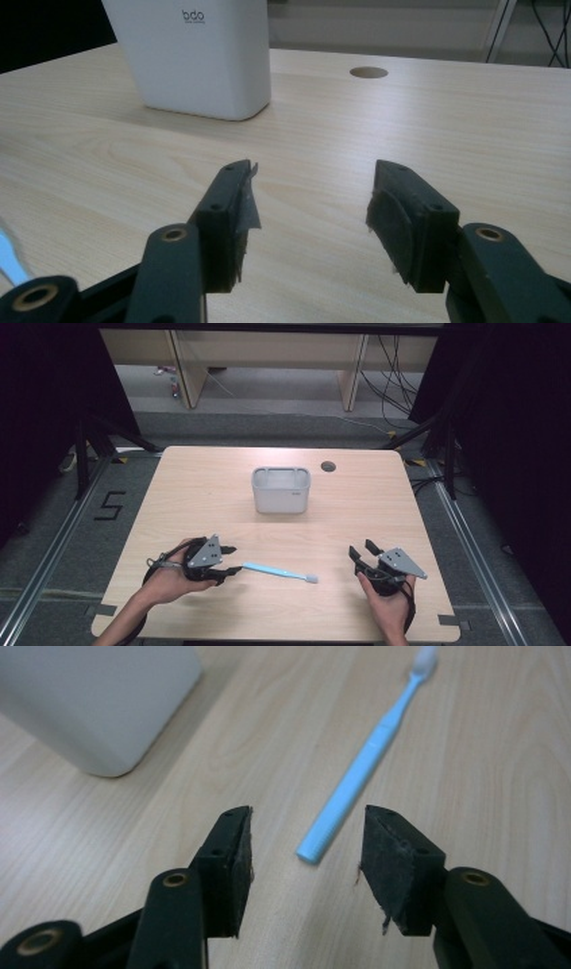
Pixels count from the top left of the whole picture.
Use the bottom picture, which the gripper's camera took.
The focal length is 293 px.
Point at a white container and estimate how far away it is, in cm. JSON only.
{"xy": [94, 703], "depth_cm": 19.2}
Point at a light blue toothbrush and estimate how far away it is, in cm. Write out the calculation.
Location: (364, 767)
Endpoints: (361, 748), (380, 759)
Apparent span = sqrt((380 - 361)^2 + (759 - 748)^2) = 22 px
Actual span ≈ 1.4 cm
Distance = focal length * actual span / apparent span = 293 * 1.4 / 22 = 18.6 cm
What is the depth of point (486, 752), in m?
0.172
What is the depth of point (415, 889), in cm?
7.2
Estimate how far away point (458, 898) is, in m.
0.060
